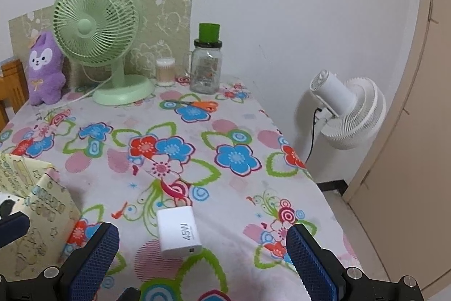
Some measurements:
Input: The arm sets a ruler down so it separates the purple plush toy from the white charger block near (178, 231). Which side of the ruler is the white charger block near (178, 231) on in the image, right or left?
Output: Right
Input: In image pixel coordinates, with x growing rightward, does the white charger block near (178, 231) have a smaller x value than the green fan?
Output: No
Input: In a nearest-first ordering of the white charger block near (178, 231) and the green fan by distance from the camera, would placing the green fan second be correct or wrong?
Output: Correct
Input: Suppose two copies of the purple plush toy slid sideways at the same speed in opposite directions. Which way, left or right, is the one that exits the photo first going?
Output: Left
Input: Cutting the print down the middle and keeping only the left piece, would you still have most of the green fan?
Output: Yes
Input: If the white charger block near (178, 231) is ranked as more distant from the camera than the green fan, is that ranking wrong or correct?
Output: Wrong
